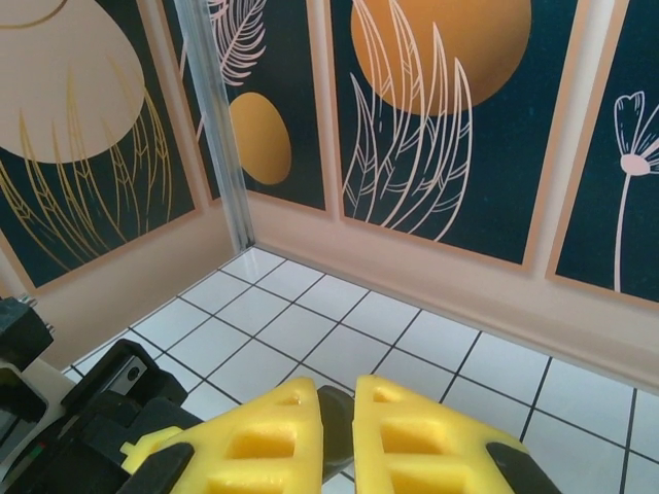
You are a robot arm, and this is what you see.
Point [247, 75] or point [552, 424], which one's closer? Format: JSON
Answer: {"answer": "point [552, 424]"}
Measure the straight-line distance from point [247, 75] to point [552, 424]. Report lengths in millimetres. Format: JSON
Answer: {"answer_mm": 703}
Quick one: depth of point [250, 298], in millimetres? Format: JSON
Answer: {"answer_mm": 739}
